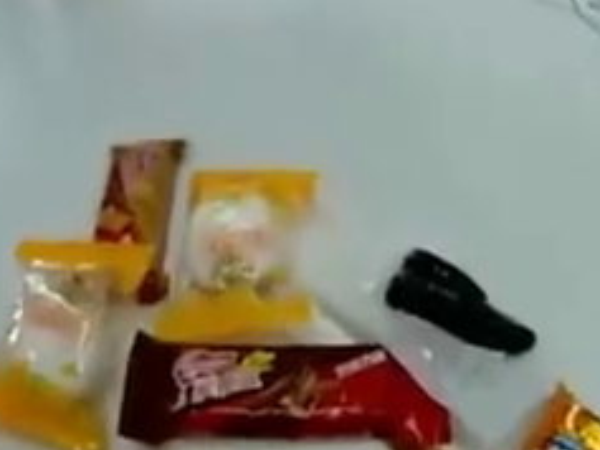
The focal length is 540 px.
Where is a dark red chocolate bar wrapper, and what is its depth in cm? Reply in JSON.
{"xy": [181, 390], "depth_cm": 15.1}
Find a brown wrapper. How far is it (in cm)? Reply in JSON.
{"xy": [143, 175], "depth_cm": 20.5}
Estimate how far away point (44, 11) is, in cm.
34.5
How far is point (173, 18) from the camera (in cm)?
30.8
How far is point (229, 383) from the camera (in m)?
0.151
